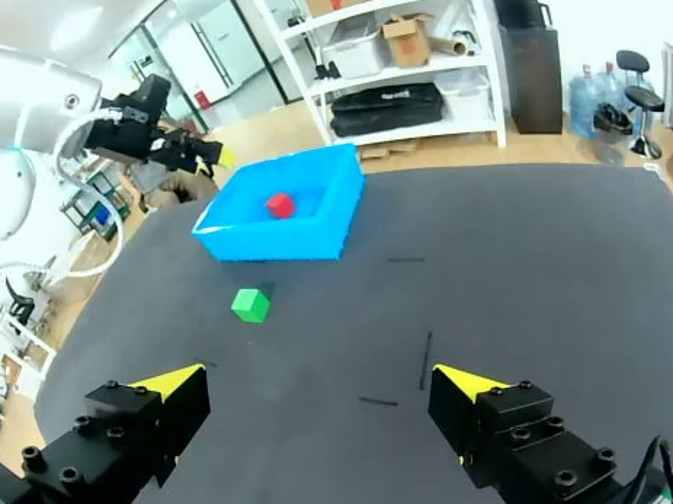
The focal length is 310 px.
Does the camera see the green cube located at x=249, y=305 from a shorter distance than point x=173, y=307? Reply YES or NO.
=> YES
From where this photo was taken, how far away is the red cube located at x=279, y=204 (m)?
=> 0.462 m
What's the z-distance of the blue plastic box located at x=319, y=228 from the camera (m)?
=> 0.345 m
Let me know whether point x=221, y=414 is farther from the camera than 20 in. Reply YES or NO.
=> NO
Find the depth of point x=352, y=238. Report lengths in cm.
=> 40.2 cm
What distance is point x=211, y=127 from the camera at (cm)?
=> 395.3 cm
